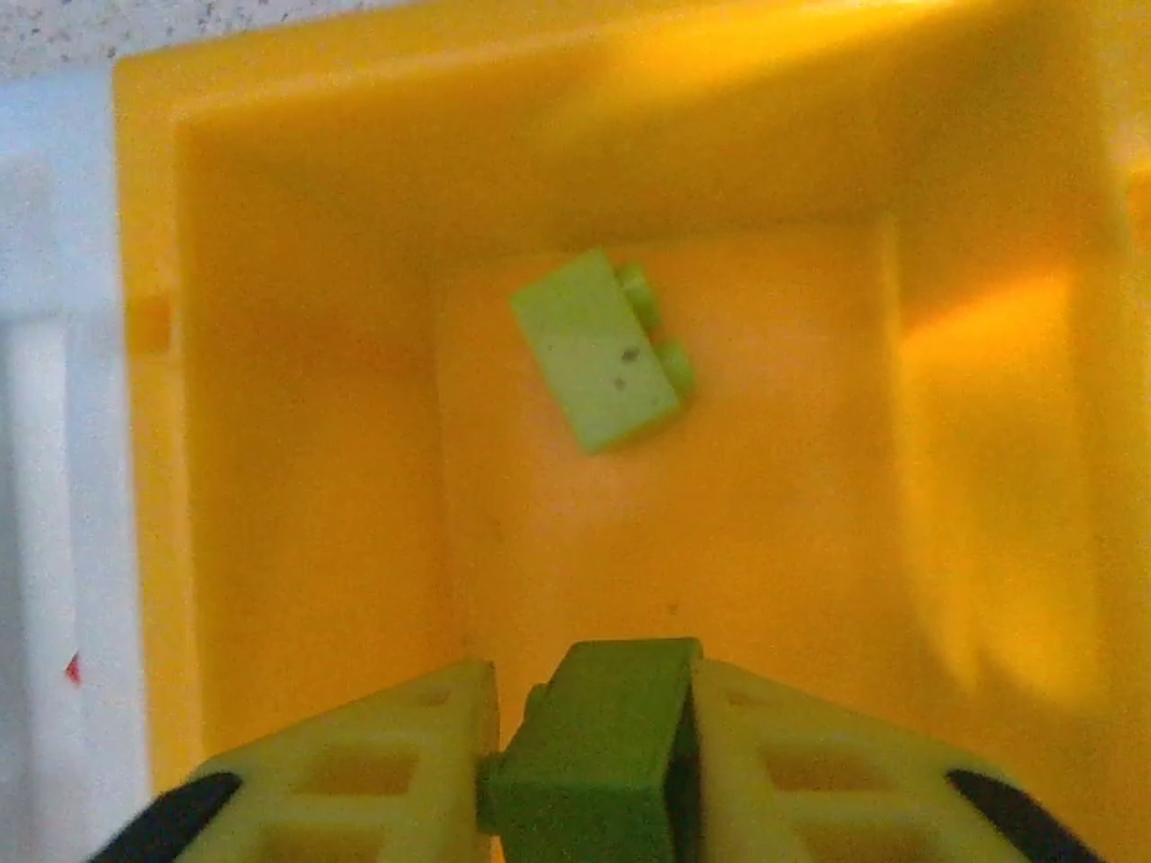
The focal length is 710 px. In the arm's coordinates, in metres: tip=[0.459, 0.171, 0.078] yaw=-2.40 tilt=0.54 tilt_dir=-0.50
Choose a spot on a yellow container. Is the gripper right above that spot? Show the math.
Yellow container: at (889, 513)
Spot straight below the gripper: (588, 700)
Offset right in the picture ≈ 0.051 m
Offset up in the picture ≈ 0.021 m
Picture right, in the arm's axes = (cos(yaw), sin(yaw)) = (cos(-2.40), sin(-2.40)) = (-0.737, -0.675)
Picture up, in the arm's axes = (-sin(yaw), cos(yaw)) = (0.675, -0.737)
Move = offset right × picture right + offset up × picture up = 0.051 × (-0.737, -0.675) + 0.021 × (0.675, -0.737) = (-0.023, -0.050) m
New position = tip + move = (0.459, 0.171) + (-0.023, -0.050) = (0.436, 0.121) m
Distance to move = √((-0.023)² + (-0.050)²) = 0.055 m
Lined up (within 0.02 m)? 0.055 ≥ 0.02, so no
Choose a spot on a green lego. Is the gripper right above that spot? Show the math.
Green lego: at (585, 315)
Spot straight below the gripper: (588, 700)
Offset right in the picture ≈ -0.005 m
Offset up in the picture ≈ 0.057 m
Picture right, in the arm's axes = (cos(yaw), sin(yaw)) = (cos(-2.40), sin(-2.40)) = (-0.737, -0.675)
Picture up, in the arm's axes = (-sin(yaw), cos(yaw)) = (0.675, -0.737)
Move = offset right × picture right + offset up × picture up = -0.005 × (-0.737, -0.675) + 0.057 × (0.675, -0.737) = (0.042, -0.039) m
New position = tip + move = (0.459, 0.171) + (0.042, -0.039) = (0.501, 0.132) m
Distance to move = √(0.042² + (-0.039)²) = 0.057 m
Lined up (within 0.02 m)? 0.057 ≥ 0.02, so no
